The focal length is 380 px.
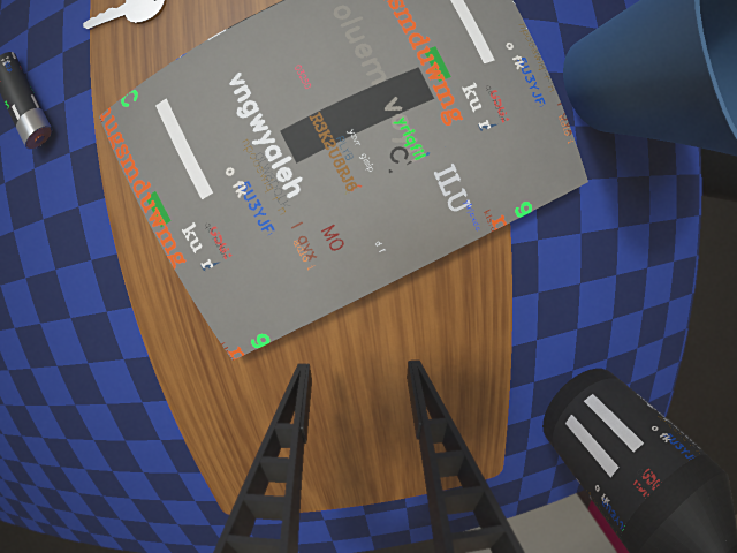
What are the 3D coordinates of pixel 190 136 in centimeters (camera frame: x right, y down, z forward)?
(-7.8, -6.2, 14.5)

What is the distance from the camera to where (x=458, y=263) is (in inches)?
7.39

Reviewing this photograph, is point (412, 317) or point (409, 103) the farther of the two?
point (412, 317)

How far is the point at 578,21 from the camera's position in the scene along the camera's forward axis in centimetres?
15.6

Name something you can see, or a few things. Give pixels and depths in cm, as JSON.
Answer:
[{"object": "battery", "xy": [22, 103], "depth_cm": 12.3}, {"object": "bottle", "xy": [640, 469], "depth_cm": 13.7}, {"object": "cup", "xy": [660, 74], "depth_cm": 9.4}, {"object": "key", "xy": [130, 10], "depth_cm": 13.0}, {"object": "book", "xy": [339, 152], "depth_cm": 15.4}]

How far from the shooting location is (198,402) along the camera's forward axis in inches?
7.72

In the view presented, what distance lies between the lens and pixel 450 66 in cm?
14.7

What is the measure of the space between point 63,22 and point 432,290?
0.859 ft

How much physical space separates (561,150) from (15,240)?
12.37 inches

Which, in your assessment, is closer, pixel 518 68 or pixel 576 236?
pixel 518 68

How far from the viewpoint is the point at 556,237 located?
19.0cm

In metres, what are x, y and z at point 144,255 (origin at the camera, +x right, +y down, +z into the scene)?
(-0.116, -0.011, 0.170)

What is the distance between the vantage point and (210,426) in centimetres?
20.2

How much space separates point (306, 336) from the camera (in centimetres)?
19.1

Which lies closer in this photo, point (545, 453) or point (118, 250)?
point (118, 250)

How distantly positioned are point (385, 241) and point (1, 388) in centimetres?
30.9

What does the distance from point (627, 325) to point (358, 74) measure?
22.7 centimetres

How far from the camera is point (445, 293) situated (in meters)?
0.191
